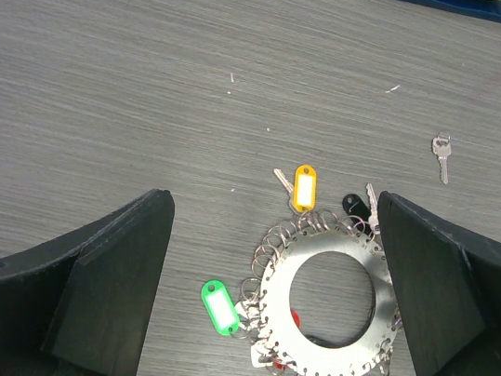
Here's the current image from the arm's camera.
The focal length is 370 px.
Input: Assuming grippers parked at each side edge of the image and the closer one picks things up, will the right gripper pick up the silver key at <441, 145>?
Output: Yes.
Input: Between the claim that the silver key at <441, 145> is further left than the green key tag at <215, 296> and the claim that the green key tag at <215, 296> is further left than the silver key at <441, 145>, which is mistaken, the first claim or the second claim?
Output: The first claim.
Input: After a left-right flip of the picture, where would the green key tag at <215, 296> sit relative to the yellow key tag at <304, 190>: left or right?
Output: Right.
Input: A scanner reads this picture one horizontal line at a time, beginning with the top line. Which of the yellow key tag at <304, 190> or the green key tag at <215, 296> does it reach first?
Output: The yellow key tag.
